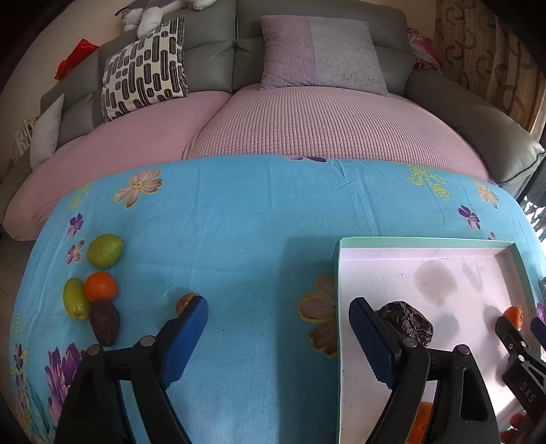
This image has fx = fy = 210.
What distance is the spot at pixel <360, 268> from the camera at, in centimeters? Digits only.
17.7
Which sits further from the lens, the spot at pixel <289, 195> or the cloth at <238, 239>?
spot at pixel <289, 195>
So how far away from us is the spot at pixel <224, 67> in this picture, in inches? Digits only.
23.4
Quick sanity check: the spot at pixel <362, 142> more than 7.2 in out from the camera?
Yes
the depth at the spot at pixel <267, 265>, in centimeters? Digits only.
18.6
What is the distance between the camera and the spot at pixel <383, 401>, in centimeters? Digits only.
10.9
